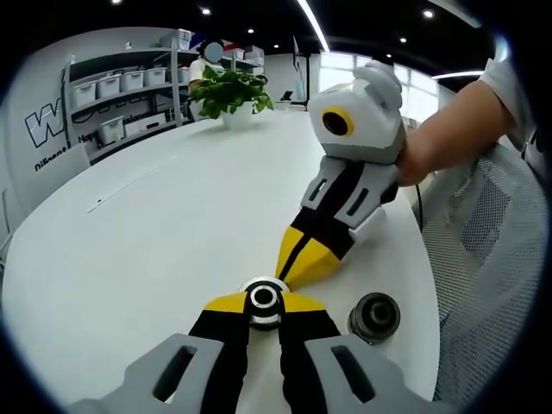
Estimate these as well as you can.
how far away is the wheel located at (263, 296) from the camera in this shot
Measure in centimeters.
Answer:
11.6 cm
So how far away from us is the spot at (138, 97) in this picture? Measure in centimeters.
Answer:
163.2 cm
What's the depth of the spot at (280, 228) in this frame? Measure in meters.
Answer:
0.213 m
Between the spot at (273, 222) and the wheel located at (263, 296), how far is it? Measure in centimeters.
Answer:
11.5 cm
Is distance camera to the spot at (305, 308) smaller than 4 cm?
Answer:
no
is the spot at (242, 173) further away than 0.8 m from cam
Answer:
no
